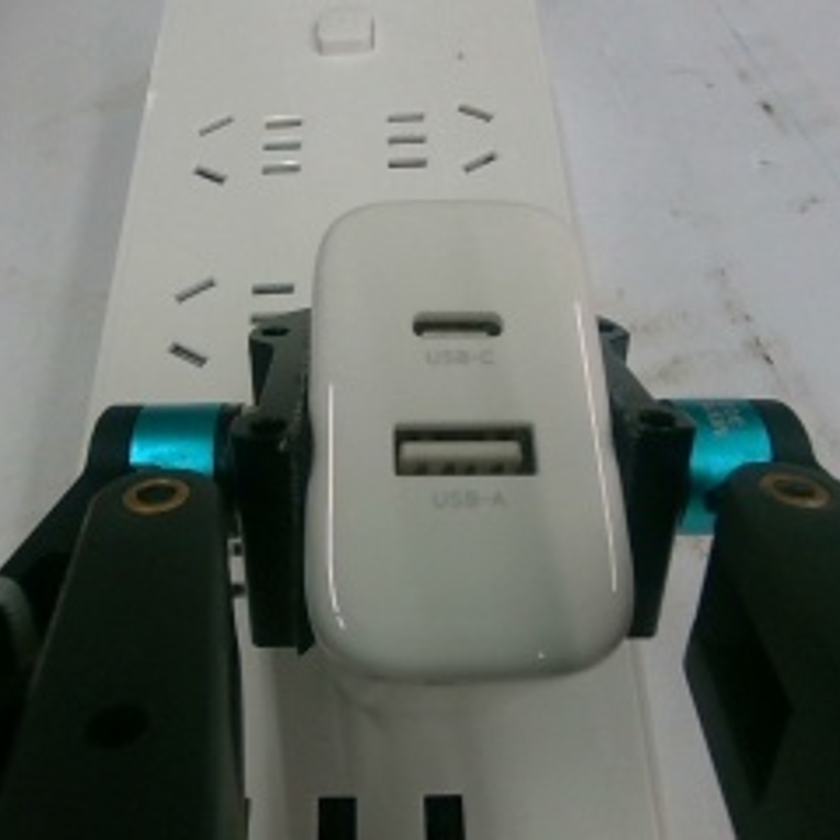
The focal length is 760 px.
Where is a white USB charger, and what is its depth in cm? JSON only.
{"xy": [463, 435], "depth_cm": 9.0}
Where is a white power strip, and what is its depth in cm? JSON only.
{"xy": [330, 159], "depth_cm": 15.3}
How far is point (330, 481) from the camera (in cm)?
8.8
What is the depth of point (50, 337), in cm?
17.3
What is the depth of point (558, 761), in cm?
10.1
